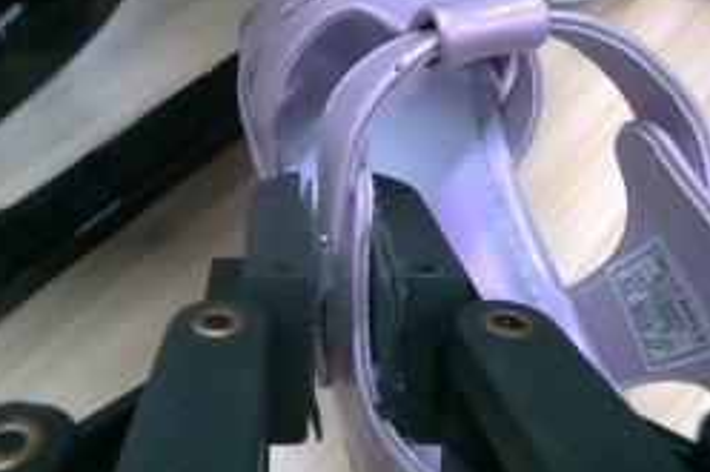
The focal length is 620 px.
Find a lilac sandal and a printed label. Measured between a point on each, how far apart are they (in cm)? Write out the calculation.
Lilac sandal: pixel (367, 92), depth ≈ 9.2 cm
Printed label: pixel (677, 336), depth ≈ 11.1 cm
Difference across the image ≈ 7.2 cm
Depth difference = 11.1 − 9.2 = 1.9 cm
Total distance = √(difference across the image² + depth difference²) = √(7.2² + 1.9²) = 7.4 cm
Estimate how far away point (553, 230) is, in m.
0.225
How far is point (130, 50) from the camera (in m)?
0.279
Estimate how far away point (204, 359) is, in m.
0.065
